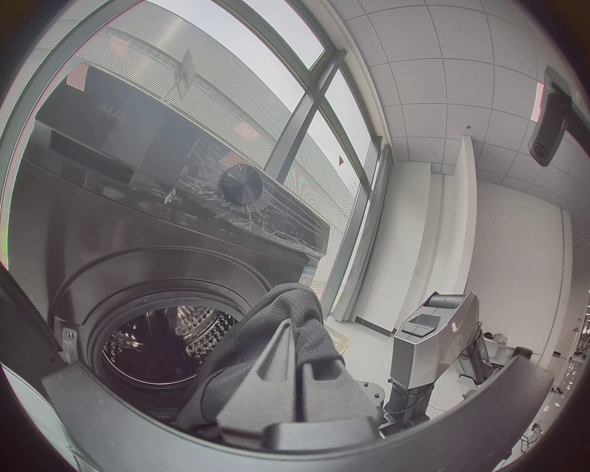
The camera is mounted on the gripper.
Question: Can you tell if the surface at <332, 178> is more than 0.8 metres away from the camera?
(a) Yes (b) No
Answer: (a)

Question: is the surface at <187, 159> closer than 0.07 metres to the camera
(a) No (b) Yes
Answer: (a)

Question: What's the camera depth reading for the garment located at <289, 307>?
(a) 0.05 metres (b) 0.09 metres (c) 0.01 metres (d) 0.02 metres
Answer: (b)

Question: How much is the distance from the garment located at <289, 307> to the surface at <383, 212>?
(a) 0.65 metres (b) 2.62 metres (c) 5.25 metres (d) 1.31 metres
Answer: (b)

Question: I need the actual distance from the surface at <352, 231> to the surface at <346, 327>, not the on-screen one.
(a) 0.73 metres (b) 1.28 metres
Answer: (b)

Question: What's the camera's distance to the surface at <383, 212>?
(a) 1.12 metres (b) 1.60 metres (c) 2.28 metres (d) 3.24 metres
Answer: (c)

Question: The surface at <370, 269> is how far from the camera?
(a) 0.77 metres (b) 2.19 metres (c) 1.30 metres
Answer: (b)

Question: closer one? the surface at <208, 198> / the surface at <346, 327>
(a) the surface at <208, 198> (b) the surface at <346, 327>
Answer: (a)

